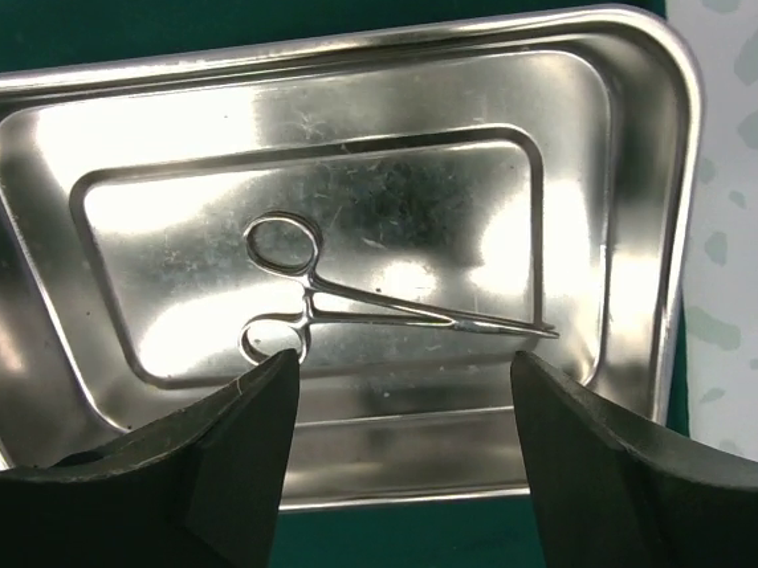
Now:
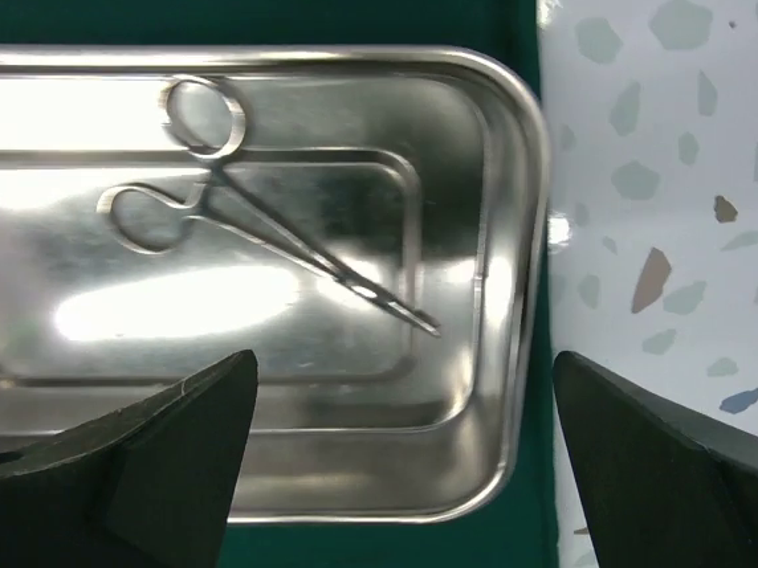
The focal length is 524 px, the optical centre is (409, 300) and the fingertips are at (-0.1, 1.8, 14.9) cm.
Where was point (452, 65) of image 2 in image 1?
[587, 24]
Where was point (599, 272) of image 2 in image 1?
[726, 228]
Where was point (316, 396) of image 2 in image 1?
[444, 378]
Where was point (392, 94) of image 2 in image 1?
[508, 68]
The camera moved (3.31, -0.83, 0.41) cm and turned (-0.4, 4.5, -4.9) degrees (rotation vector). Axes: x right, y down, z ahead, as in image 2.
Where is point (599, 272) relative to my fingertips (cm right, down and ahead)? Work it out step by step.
Same point in image 1: (726, 228)
Lens distortion: small
Corrected for the turn = (726, 228) rotated by (0.4, -4.5, 4.9) degrees = (677, 252)
Parallax in x = 677 − 599 = 78 px
Pixels from centre = 677 − 409 = 268 px
Depth = (focal length × move right − pixels from centre × move ahead) / parallax = (524 × 3.31 − 268 × 0.41) / 78 = (1734.44 − 109.88) / 78 = 1624.56 / 78 = 20.8 cm
Right of the camera = (x − centre x) × depth / focal length = (599 − 409) × 20.8 / 524 = 7.5 cm
Down from the camera = (y − centre y) × depth / focal length = (272 − 300) × 20.8 / 524 = -1.1 cm
Offset = (right, down, depth) − fingertips = (7.5, -1.1, 20.8) − (-0.1, 1.8, 14.9) = (7.6, -2.9, 5.9) cm
Is that point where the fingertips would close? no
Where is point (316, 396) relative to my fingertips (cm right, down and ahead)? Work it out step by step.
Same point in image 1: (444, 378)
Lens distortion: small
Corrected for the turn = (444, 378) rotated by (0.4, -4.5, 4.9) degrees = (396, 375)
Parallax in x = 396 − 316 = 80 px
Pixels from centre = 396 − 409 = -13 px
Depth = (focal length × move right − pixels from centre × move ahead) / parallax = (524 × 3.31 − (-13) × 0.41) / 80 = (1734.44 − (-5.33)) / 80 = 1739.77 / 80 = 21.7 cm
Right of the camera = (x − centre x) × depth / focal length = (316 − 409) × 21.7 / 524 = -3.9 cm
Down from the camera = (y − centre y) × depth / focal length = (396 − 300) × 21.7 / 524 = 4.0 cm
Offset = (right, down, depth) − fingertips = (-3.9, 4.0, 21.7) − (-0.1, 1.8, 14.9) = (-3.8, 2.2, 6.8) cm
Is that point where the fingertips would close? no
